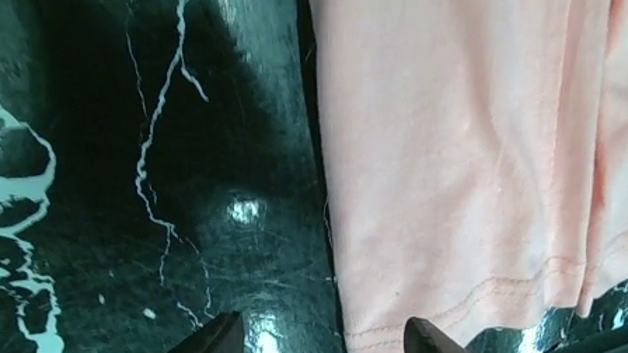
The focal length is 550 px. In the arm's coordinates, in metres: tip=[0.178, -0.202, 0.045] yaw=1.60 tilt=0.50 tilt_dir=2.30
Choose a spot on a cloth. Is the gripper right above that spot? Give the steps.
Cloth: pixel (547, 91)
Spot straight below the gripper: (281, 263)
Gap right in the picture ≈ 0.089 m
Gap up in the picture ≈ 0.050 m
Picture right, in the arm's axes = (cos(yaw), sin(yaw)) = (cos(1.60), sin(1.60)) = (-0.029, 1.000)
Picture up, in the arm's axes = (-sin(yaw), cos(yaw)) = (-1.000, -0.029)
Move = gap right × picture right + gap up × picture up = 0.089 × (-0.029, 1.000) + 0.050 × (-1.000, -0.029) = (-0.053, 0.088) m
Goal = tip + move = (0.178, -0.202) + (-0.053, 0.088) = (0.125, -0.114) m
Length of the move = √((-0.053)² + 0.088²) = 0.103 m
Lined up (within 0.02 m)? 0.103 ≥ 0.02, so no
